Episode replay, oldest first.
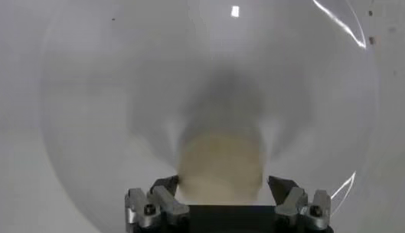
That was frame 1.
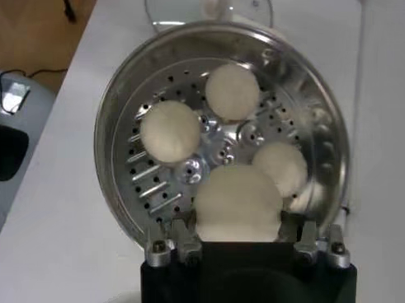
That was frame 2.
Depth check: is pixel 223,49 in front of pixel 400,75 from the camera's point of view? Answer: Yes
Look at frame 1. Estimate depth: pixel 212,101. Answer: 0.248 meters
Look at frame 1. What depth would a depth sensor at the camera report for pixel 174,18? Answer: 0.242 meters
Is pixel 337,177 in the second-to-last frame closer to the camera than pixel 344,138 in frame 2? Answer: Yes
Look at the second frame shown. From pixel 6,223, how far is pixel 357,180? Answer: 0.643 meters
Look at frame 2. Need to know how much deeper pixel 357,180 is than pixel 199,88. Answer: 0.168 meters
